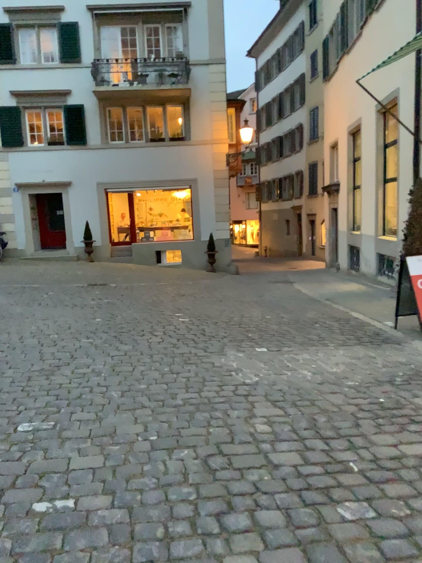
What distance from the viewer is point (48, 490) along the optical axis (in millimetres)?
2270

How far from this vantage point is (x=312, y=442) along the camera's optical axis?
9.22ft

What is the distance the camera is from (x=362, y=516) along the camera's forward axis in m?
2.07

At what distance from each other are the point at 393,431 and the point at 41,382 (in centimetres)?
269

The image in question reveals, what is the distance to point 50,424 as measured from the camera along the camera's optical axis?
3.04 metres

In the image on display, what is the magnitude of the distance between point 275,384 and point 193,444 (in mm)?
1270

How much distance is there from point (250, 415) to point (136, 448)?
0.86 metres

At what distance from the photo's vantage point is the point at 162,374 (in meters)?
4.09

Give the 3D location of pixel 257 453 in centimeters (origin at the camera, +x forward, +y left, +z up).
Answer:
(265, -27, -101)

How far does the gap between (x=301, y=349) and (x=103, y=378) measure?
2145 millimetres

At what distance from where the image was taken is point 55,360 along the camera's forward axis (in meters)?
4.40

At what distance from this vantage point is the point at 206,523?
2006mm

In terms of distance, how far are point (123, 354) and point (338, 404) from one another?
2221mm

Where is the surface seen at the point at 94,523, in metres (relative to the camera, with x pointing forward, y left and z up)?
(2.01, 0.50, -1.07)

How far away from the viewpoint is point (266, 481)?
92.4 inches

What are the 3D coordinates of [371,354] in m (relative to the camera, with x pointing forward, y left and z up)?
(4.84, -1.68, -0.82)

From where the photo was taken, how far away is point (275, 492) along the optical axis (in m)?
2.25
